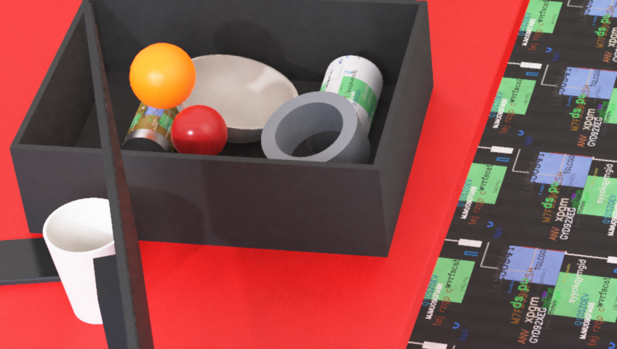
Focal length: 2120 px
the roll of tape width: 0.1 m
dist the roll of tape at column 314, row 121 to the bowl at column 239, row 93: 0.2 m
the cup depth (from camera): 2.2 m
